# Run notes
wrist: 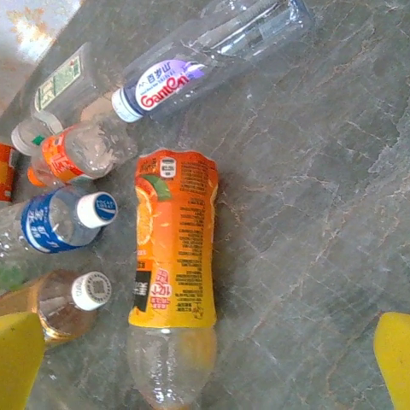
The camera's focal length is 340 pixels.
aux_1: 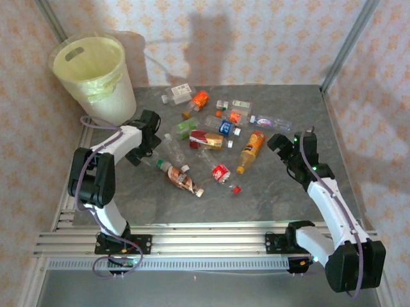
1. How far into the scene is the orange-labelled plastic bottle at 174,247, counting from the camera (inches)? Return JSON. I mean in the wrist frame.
{"value_in": 9.0}
